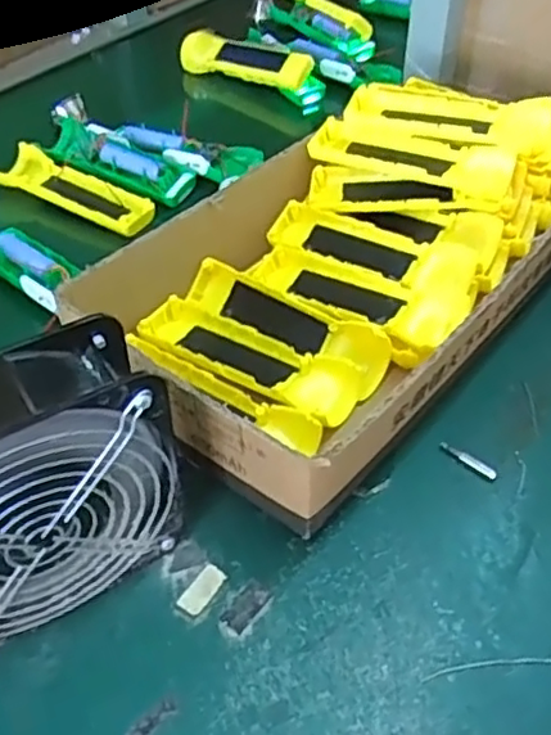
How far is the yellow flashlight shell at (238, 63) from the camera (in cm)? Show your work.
Opposite edges: (180, 47), (312, 70)
Actual size ≈ 16.0 cm
Size in the image = √((312 - 180)² + (70 - 47)²) = 134 px
Focal length ≈ 760 px
Depth = focal length × actual size / size in the image = 760 × 16.0 / 134 = 90.7 cm
